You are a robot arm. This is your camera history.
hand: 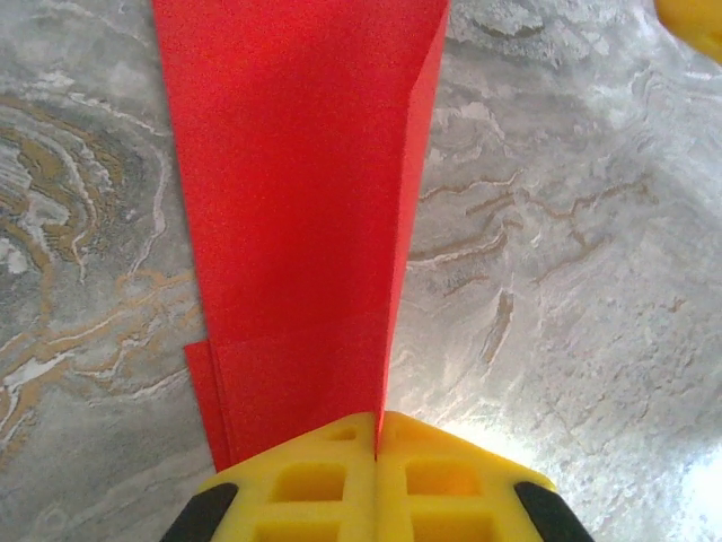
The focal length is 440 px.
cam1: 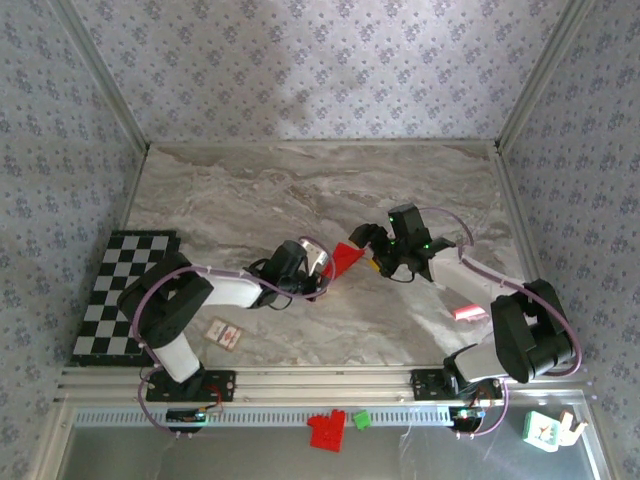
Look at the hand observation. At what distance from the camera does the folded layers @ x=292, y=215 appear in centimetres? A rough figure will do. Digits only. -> 11
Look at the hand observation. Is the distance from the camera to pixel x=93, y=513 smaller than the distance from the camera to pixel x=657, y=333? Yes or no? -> Yes
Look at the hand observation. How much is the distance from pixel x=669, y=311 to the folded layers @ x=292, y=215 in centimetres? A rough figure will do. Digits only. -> 15
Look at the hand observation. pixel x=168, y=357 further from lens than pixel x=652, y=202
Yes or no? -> No
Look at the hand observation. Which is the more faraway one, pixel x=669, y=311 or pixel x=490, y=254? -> pixel x=669, y=311
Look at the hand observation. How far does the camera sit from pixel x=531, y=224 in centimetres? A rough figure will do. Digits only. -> 15
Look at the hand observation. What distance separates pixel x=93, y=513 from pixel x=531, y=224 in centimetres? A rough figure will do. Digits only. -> 14
